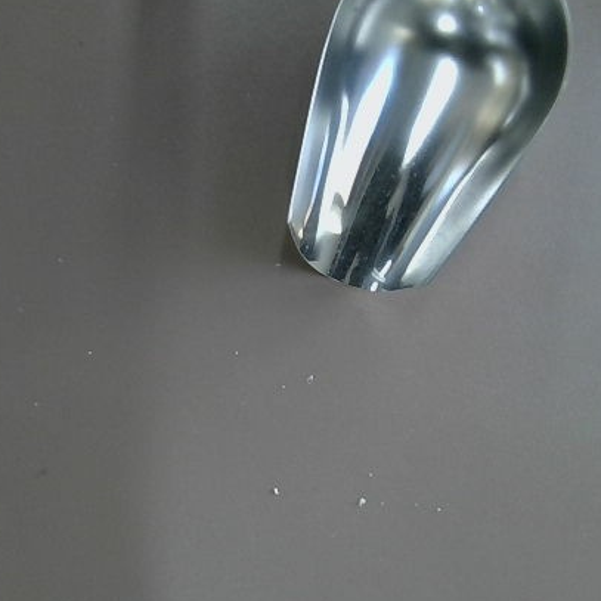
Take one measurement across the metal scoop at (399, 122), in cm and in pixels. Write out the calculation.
Physical size ~ 9.5 cm
Edges: (311, 103), (524, 150)
Apparent size = sqrt((524 - 311)**2 + (150 - 103)**2) = 218 px
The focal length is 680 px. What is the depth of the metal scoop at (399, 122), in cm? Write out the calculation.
Depth = focal length * physical size / apparent size = 680 * 9.5 / 218 = 29.6 cm
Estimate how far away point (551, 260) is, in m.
0.32
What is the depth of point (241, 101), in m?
0.31
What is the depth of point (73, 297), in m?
0.31
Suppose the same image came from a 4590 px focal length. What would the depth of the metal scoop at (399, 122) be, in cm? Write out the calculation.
Depth = focal length * physical size / apparent size = 4590 * 9.5 / 218 = 200.0 cm
